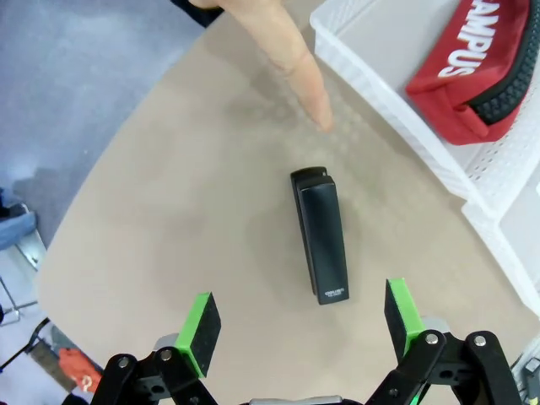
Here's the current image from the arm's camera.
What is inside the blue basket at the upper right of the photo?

The basket is white rather than blue, and it holds a red pouch with white lettering.

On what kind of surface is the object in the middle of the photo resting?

It is resting on a smooth, beige tabletop.

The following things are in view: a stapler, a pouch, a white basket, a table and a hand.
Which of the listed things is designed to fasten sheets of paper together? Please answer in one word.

Stapler

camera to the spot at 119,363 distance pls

roughly 90 mm

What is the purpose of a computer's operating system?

An operating system manages a computer's hardware and provides services that allow other programs to run.

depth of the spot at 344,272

roughly 243 mm

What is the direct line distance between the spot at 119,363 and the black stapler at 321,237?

roughly 172 mm

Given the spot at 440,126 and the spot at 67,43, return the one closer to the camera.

the spot at 440,126

